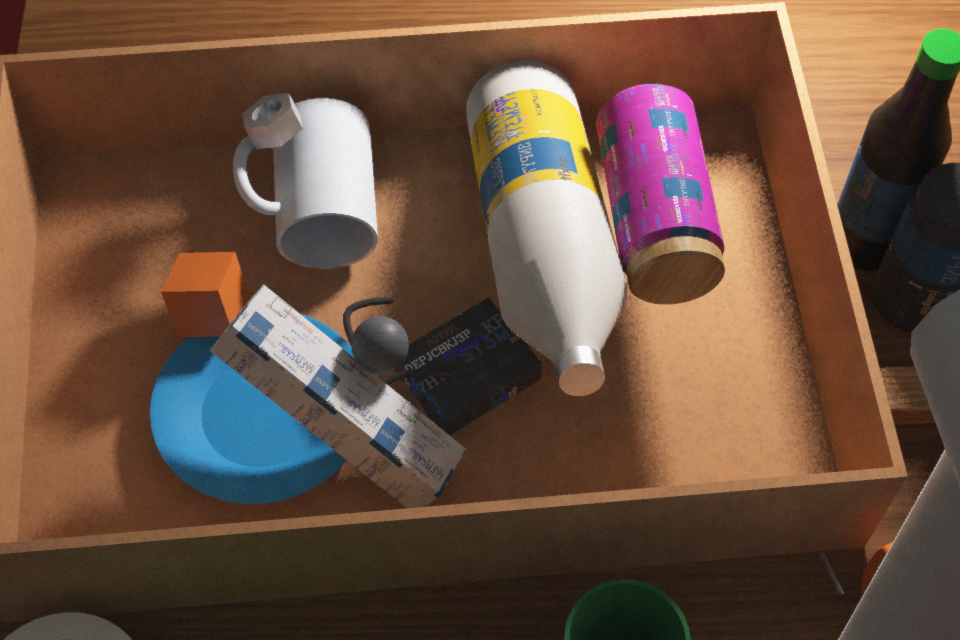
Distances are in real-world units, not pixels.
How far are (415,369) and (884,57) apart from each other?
511 millimetres

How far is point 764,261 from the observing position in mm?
1182

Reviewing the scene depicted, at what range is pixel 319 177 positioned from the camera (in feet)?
3.69

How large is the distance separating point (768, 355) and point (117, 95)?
53.8 centimetres

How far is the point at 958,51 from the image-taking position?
995 mm

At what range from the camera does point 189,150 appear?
123.1 centimetres

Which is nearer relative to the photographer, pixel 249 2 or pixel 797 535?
pixel 797 535

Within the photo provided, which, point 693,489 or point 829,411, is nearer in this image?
point 693,489

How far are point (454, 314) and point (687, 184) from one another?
21.9 centimetres

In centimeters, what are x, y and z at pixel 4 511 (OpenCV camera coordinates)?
(-32.5, 13.1, 103.1)

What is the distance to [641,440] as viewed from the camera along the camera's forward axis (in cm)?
110.2

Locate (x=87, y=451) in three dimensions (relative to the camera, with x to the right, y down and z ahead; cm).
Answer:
(-28.4, 9.5, 109.4)

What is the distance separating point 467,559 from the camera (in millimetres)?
1013

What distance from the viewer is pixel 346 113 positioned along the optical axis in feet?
3.82

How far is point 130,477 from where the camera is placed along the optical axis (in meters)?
1.08

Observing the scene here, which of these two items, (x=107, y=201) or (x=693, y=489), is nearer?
(x=693, y=489)

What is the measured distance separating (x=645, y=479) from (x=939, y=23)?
516 mm
